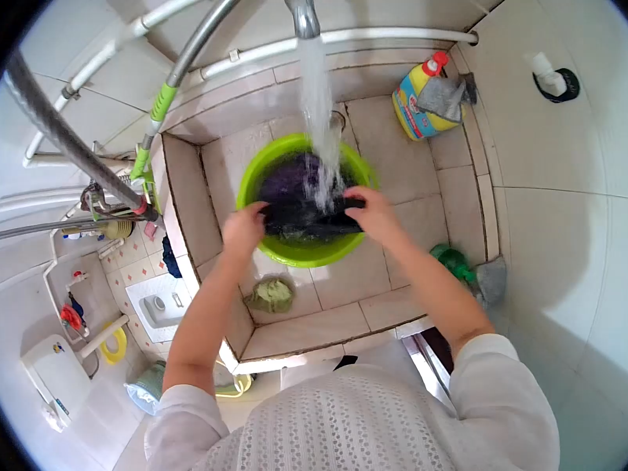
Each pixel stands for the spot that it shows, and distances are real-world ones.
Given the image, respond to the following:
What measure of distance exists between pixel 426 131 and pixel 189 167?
546 millimetres

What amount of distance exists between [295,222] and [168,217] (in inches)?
10.33

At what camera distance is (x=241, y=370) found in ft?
1.560

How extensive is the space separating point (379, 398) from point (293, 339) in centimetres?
31.2

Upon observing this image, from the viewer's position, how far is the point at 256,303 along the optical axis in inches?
23.92

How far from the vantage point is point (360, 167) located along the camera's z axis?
47.7 centimetres

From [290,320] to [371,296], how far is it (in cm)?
22.9

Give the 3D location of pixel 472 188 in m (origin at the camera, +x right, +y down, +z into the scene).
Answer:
(0.335, -0.103, 0.428)

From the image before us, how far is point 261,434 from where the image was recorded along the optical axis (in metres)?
0.183

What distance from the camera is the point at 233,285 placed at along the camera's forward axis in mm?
373

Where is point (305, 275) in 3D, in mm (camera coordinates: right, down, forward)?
(-21, 103, 612)

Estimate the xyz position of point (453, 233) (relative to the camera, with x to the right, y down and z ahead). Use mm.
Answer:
(369, -7, 565)

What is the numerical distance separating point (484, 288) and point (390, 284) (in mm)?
258

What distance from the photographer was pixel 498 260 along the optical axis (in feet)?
1.387

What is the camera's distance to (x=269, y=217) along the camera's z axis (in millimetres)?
488

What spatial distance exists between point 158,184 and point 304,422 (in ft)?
1.574

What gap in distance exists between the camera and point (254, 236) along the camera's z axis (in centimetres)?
40.5

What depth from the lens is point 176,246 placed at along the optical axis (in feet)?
1.403
